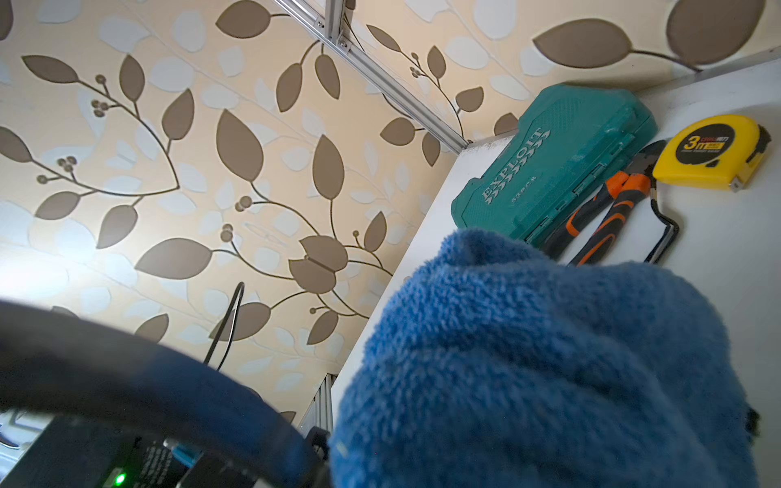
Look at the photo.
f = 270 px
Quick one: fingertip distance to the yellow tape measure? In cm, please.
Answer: 30.1
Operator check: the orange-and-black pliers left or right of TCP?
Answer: right
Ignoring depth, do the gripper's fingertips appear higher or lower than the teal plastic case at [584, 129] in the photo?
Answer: lower
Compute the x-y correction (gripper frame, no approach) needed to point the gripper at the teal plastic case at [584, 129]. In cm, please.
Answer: right: 20.7, up: 5.3
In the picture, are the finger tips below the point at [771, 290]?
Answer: yes
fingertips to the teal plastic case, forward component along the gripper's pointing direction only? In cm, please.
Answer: 26.4
